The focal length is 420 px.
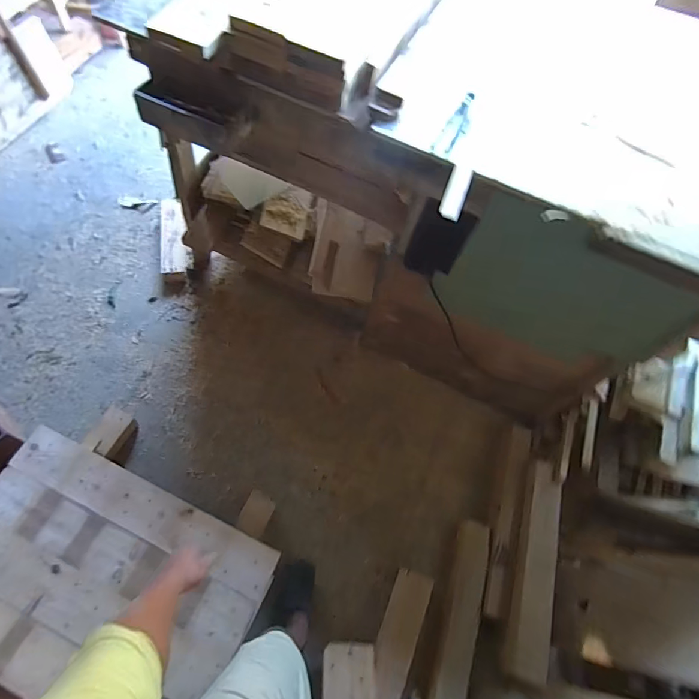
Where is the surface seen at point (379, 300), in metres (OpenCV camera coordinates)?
(0.092, -0.160, 1.435)

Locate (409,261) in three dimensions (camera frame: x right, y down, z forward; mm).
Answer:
(162, -242, 1215)

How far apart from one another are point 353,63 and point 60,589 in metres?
1.47

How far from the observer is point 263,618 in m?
1.13

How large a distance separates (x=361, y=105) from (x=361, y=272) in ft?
1.77

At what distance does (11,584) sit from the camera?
102.5 centimetres

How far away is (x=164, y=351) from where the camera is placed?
154.4cm

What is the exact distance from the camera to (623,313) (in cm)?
115.4

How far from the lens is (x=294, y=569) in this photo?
122.3cm

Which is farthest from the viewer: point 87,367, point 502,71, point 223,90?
point 87,367

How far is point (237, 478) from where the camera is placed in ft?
4.52

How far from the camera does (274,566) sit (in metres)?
1.18

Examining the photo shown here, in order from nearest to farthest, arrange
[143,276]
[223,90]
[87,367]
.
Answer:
[223,90], [87,367], [143,276]

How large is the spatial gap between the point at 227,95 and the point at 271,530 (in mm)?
1235

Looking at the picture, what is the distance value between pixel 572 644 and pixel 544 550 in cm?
26.8

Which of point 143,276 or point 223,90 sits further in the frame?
point 143,276

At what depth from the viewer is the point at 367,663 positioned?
3.722 feet

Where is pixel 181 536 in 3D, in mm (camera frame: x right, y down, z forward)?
(-477, 529, 1133)

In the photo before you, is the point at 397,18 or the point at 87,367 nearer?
the point at 397,18

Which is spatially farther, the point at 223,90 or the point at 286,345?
the point at 286,345

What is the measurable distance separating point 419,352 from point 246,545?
823 mm

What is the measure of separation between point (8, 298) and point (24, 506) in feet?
2.94

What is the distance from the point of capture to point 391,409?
1498 millimetres
